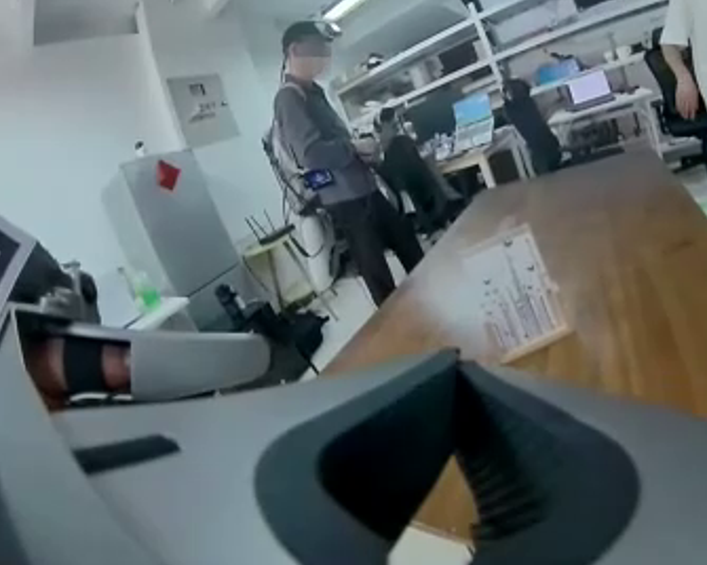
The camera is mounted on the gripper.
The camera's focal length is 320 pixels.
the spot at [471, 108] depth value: 206.7 centimeters.
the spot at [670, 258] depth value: 31.4 centimeters.
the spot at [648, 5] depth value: 115.4 centimeters.
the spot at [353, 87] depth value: 332.8 centimeters.
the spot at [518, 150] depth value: 236.9 centimeters.
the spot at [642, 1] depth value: 112.5 centimeters.
